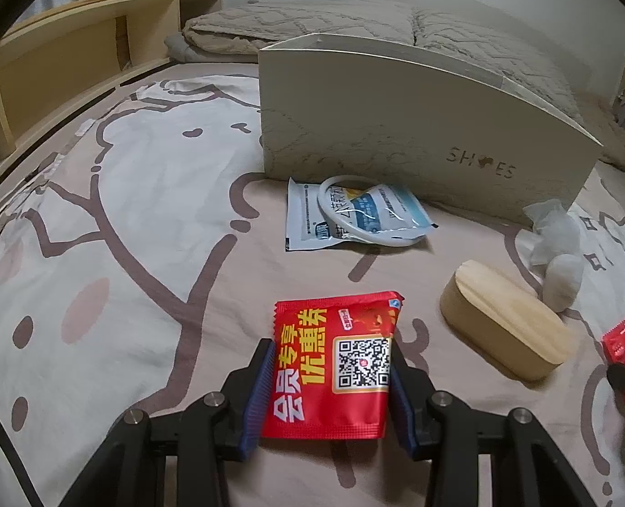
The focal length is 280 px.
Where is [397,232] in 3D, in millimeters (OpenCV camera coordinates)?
(55, -14, 174)

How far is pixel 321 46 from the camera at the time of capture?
0.338 meters

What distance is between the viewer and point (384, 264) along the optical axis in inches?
6.47

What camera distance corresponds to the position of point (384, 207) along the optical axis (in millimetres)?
184

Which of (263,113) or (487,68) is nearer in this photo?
(263,113)

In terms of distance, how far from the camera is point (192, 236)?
0.174 meters

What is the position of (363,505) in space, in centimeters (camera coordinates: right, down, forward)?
(1.9, 9.7, 7.3)

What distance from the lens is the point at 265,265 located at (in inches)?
6.26

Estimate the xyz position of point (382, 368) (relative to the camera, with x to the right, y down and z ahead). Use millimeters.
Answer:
(25, 41, 92)

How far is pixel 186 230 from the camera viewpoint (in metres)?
0.178

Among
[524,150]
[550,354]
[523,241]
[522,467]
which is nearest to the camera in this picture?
[522,467]

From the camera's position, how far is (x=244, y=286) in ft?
0.485

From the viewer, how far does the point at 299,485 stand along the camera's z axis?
0.261 ft

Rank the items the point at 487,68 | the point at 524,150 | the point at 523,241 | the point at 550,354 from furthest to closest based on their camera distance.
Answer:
1. the point at 487,68
2. the point at 523,241
3. the point at 524,150
4. the point at 550,354

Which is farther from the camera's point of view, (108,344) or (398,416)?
(108,344)

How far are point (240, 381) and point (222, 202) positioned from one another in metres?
0.150

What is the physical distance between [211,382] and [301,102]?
18.6cm

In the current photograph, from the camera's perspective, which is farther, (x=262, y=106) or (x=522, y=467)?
(x=262, y=106)

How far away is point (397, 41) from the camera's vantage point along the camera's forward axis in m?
0.611

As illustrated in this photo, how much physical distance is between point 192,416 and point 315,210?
0.148 metres

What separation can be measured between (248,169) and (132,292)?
148 mm

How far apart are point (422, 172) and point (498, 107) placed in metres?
0.084

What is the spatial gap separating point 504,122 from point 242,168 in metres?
0.222
